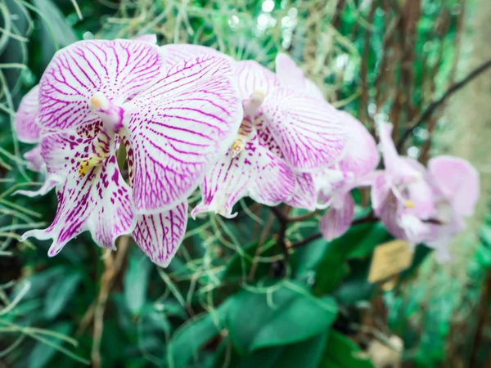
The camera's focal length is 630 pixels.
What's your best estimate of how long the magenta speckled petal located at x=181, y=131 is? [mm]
~66 millimeters.
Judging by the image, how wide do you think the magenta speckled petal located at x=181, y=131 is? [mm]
~41 millimeters.
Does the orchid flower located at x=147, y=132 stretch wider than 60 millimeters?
Yes.
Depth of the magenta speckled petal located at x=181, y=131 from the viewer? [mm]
~243 millimeters.
